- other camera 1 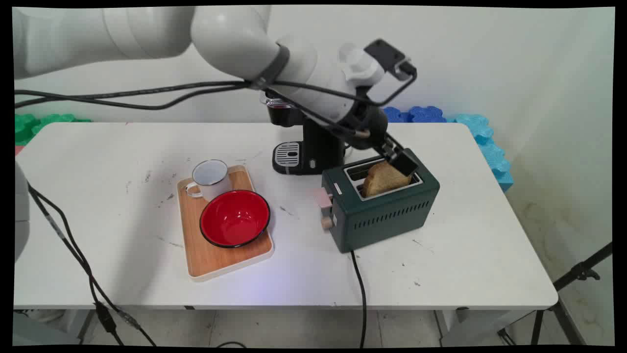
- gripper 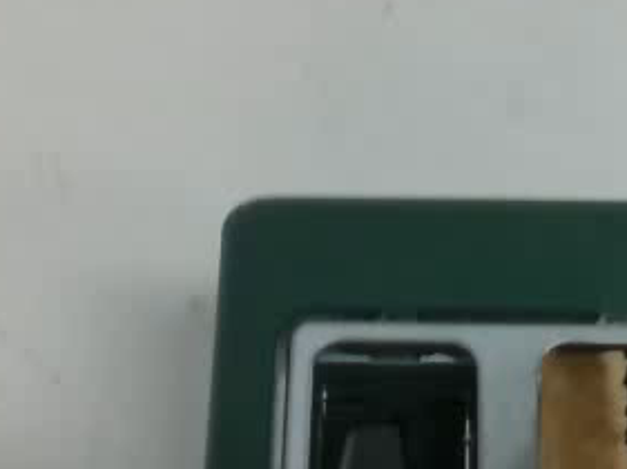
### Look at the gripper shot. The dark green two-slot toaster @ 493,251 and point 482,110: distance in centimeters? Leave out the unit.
22.0

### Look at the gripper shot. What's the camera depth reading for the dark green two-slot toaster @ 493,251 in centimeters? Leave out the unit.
30.7

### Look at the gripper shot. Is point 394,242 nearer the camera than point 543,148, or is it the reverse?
point 394,242

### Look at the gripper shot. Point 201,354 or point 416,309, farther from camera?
point 201,354

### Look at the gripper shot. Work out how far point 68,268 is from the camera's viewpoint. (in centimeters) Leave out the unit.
49.5

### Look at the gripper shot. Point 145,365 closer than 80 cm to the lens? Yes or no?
Yes

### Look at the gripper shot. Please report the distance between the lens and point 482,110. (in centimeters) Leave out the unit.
52.0

